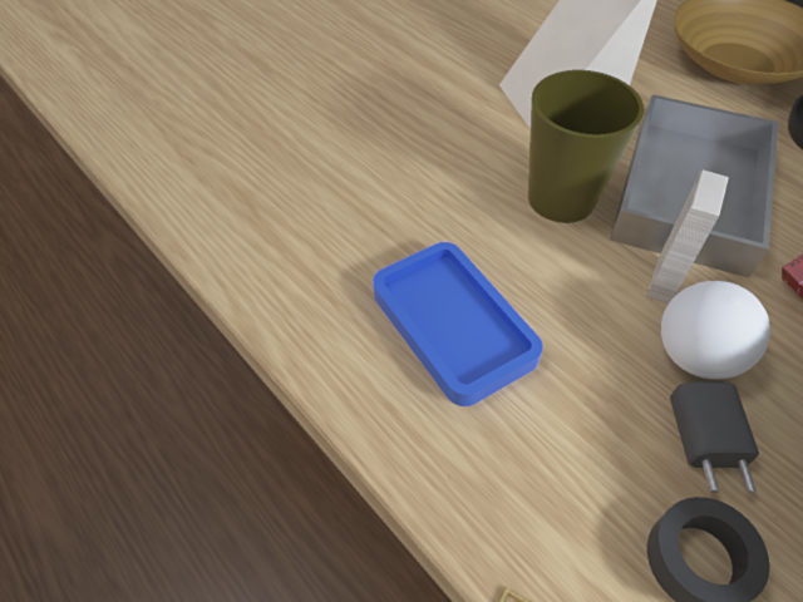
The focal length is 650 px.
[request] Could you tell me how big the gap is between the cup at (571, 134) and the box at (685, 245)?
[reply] Roughly 4.8 centimeters.
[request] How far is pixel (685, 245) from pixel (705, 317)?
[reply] Roughly 5.0 centimeters.
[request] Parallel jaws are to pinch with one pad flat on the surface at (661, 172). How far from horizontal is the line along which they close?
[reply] Roughly 90°.
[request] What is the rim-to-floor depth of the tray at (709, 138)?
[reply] Roughly 2.5 centimeters.
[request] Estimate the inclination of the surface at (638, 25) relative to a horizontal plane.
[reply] Roughly 90°.
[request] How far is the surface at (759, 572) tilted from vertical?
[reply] Roughly 90°.
